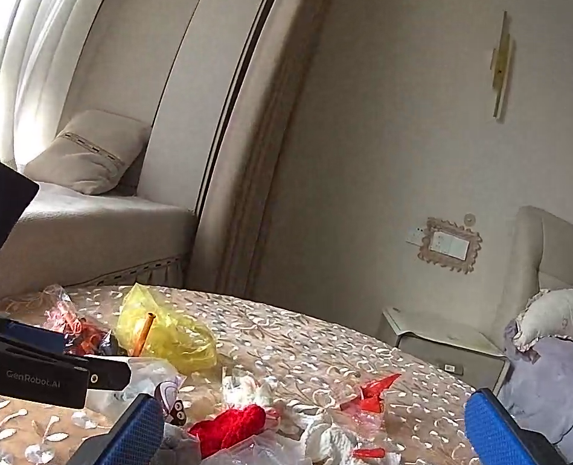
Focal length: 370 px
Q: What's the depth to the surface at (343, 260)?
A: 1.569 m.
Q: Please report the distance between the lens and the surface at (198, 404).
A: 0.328 m.
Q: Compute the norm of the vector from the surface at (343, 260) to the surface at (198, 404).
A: 1.285 m.
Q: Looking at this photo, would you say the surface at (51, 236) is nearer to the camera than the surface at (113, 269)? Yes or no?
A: Yes.
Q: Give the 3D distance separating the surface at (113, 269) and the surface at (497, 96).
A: 1.681 m.
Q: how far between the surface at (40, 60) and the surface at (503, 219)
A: 2.017 m.
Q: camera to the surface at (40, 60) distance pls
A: 1.047 m.
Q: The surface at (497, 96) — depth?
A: 1.457 m.
